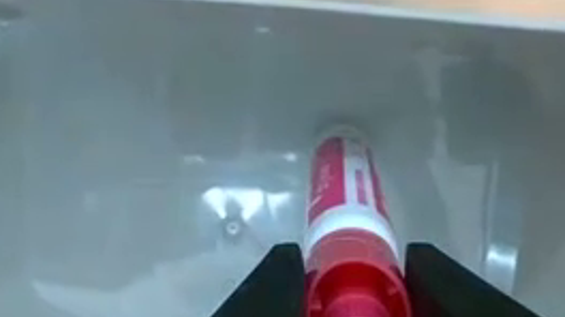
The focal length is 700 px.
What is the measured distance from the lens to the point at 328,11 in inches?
5.16

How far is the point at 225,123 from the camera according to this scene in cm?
21.7

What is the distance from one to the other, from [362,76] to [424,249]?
0.376 ft

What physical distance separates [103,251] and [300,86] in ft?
0.275

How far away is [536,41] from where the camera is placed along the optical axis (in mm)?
143

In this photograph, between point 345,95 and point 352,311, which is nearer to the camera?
point 352,311

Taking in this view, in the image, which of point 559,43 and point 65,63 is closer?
point 559,43

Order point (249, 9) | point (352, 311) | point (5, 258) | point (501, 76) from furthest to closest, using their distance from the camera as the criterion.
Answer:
1. point (5, 258)
2. point (501, 76)
3. point (249, 9)
4. point (352, 311)

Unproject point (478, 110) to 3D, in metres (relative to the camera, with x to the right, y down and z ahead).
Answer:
(0.060, -0.015, 0.211)

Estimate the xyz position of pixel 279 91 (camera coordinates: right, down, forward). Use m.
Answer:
(-0.001, -0.021, 0.214)

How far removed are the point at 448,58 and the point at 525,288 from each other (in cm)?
7.4

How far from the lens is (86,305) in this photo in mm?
232

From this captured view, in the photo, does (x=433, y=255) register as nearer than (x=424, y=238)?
Yes

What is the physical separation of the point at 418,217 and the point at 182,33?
0.092 m

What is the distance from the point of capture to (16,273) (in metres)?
0.231

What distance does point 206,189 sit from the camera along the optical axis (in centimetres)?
22.3

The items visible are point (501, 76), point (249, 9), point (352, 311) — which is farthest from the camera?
point (501, 76)

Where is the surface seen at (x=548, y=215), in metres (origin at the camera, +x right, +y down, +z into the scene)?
(0.079, 0.017, 0.203)

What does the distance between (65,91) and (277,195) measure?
0.240 ft

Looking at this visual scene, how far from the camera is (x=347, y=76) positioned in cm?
21.2

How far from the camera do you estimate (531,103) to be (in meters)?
0.205

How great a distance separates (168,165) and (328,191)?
0.099 metres

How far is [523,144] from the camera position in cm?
21.0
